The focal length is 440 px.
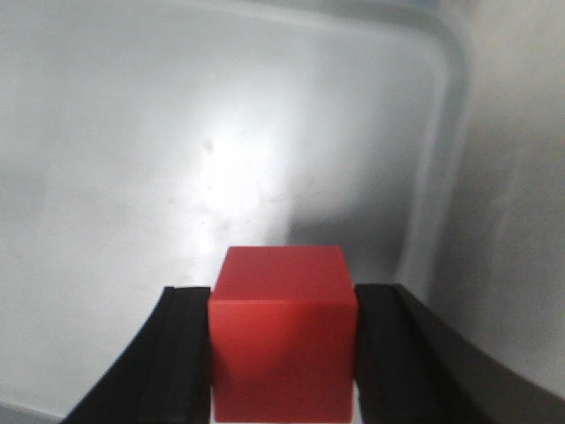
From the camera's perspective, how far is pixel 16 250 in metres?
0.244

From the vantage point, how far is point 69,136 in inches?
9.27

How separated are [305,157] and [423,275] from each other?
3.33 inches

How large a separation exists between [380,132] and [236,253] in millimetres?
125

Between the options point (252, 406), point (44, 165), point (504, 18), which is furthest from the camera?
point (44, 165)

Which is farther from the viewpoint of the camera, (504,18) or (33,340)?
(33,340)

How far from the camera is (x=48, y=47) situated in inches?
9.11

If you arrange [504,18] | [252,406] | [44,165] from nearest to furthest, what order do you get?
[252,406] < [504,18] < [44,165]

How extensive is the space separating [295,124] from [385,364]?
0.156m

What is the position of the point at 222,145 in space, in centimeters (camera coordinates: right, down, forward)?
(-3.1, -2.7, 22.9)

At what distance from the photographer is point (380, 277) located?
0.223 metres

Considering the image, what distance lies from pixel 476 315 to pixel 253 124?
147 millimetres

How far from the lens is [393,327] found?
0.098 metres

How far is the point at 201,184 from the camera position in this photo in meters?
0.232

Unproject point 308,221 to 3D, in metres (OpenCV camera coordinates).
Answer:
(0.014, 0.013, 0.228)

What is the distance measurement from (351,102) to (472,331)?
12.9cm

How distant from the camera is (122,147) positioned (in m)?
0.234

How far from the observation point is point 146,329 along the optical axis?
9.5 centimetres

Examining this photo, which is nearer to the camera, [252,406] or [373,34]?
[252,406]

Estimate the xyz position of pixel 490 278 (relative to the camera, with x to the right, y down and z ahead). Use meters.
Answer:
(0.103, 0.041, 0.217)

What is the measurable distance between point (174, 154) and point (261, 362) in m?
0.152

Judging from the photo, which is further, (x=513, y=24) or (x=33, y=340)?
(x=33, y=340)

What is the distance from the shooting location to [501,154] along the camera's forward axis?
218mm
